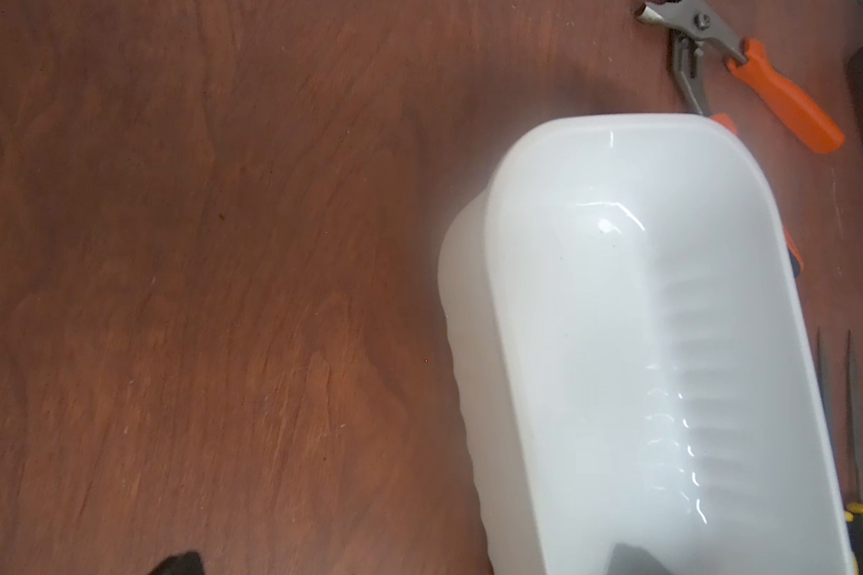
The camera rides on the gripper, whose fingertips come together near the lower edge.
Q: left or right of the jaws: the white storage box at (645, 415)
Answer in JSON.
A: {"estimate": "right"}
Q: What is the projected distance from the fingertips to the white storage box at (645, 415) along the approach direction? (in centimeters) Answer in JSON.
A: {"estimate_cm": 14.3}
